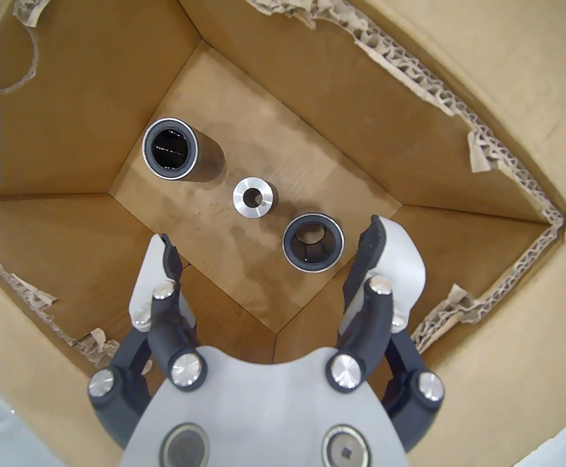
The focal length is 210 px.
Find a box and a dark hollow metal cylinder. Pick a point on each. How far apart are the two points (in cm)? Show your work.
Box: at (329, 111), depth ≈ 16.1 cm
Dark hollow metal cylinder: at (175, 151), depth ≈ 20.4 cm
Gap across the image ≈ 14.1 cm
Depth gap = 20.4 - 16.1 = 4.3 cm
Distance = √(gap across the image² + depth gap²) = √(14.1² + 4.3²) = 14.7 cm
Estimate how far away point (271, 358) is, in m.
0.228
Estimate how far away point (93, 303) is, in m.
0.149
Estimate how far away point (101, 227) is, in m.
0.211
